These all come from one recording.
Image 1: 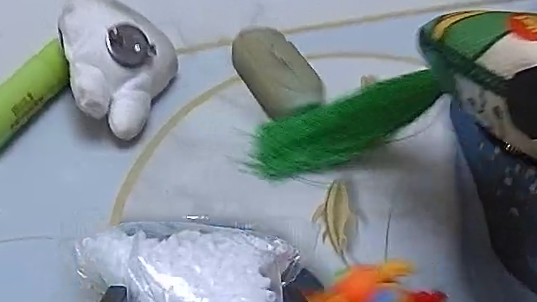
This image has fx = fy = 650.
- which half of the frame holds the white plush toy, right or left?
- Left.
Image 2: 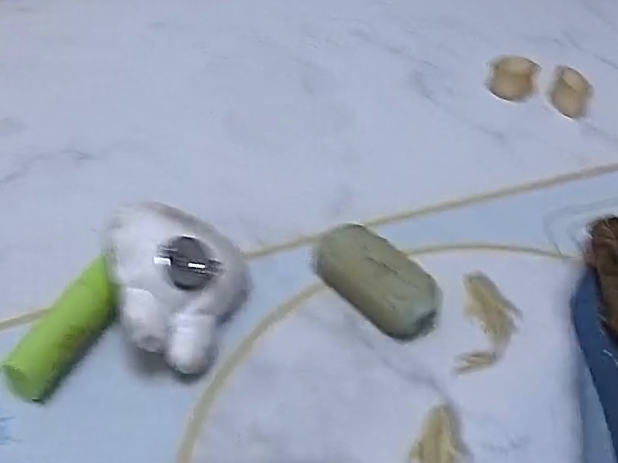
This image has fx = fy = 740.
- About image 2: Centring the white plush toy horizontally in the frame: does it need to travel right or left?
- Right.
